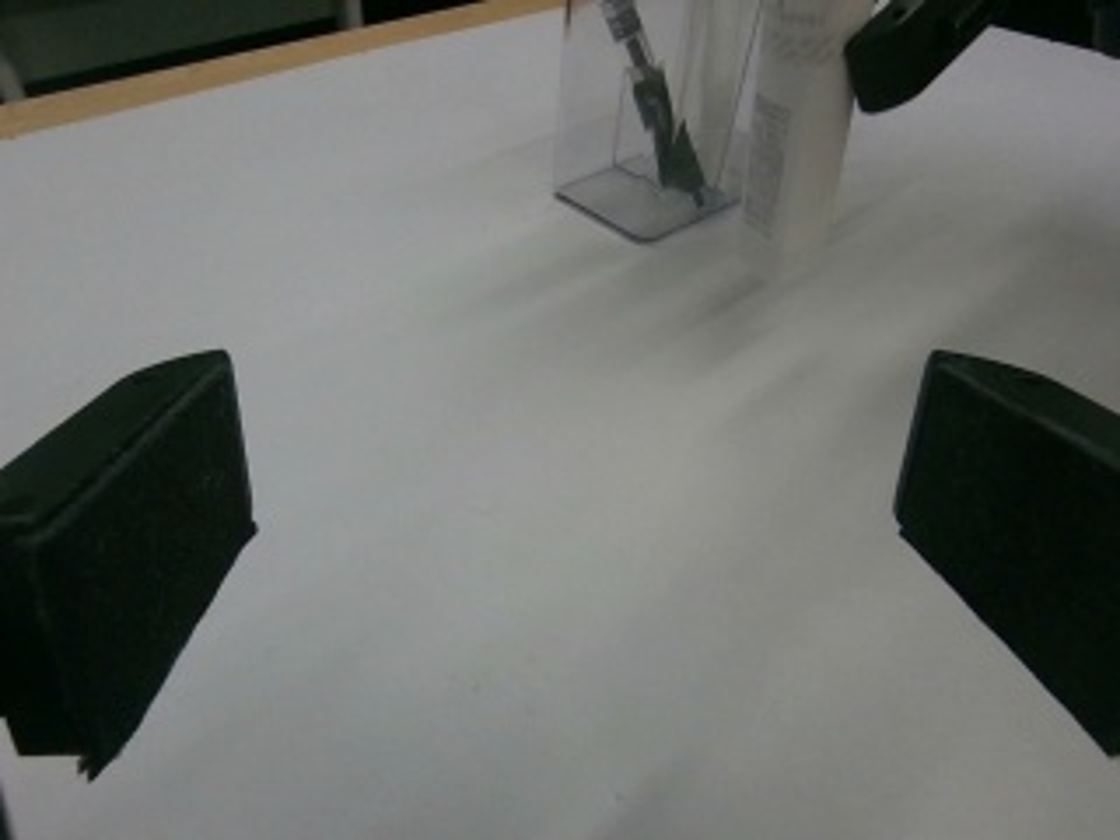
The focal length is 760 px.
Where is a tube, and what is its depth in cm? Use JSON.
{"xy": [796, 141], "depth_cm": 19.5}
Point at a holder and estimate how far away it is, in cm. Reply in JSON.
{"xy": [645, 120], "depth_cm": 29.2}
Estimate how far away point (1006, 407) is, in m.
0.082
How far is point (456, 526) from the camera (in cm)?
20.9
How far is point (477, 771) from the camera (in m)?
0.161
